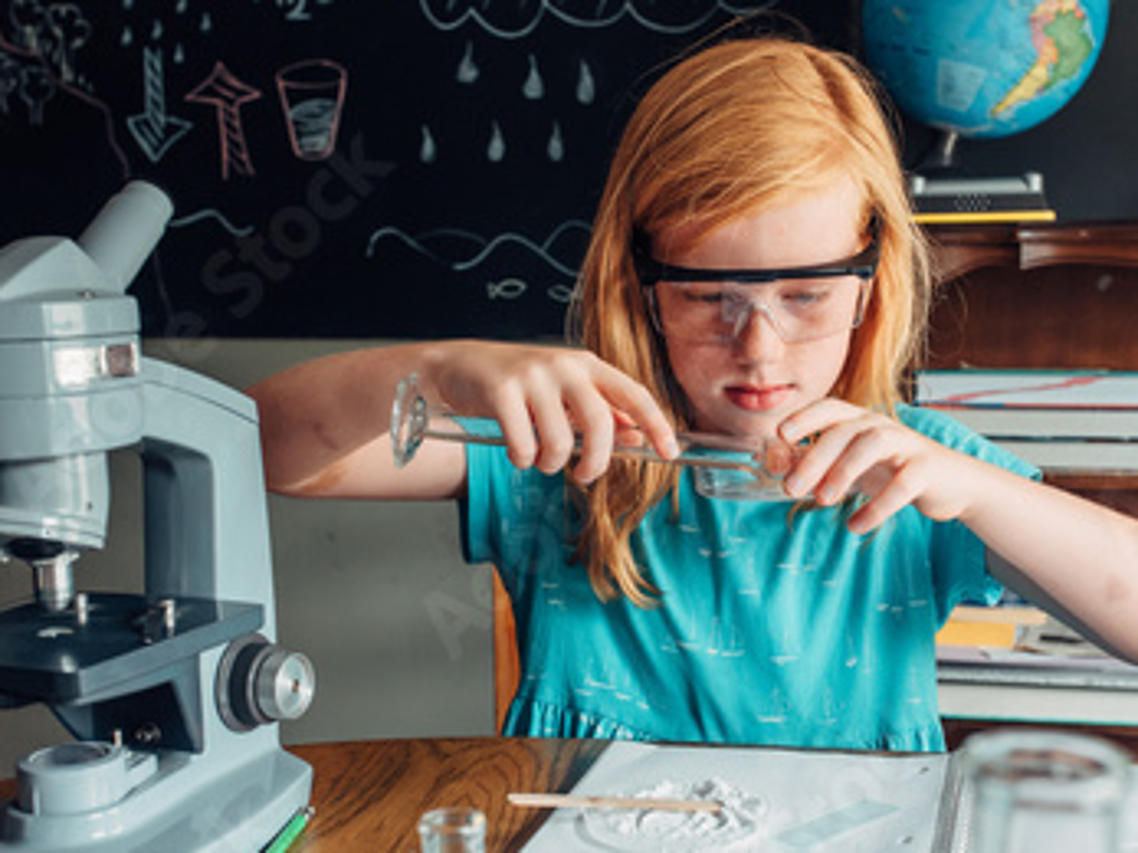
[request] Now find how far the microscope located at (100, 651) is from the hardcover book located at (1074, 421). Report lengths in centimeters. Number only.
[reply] 104
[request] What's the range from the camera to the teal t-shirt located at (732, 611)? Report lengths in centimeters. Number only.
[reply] 130
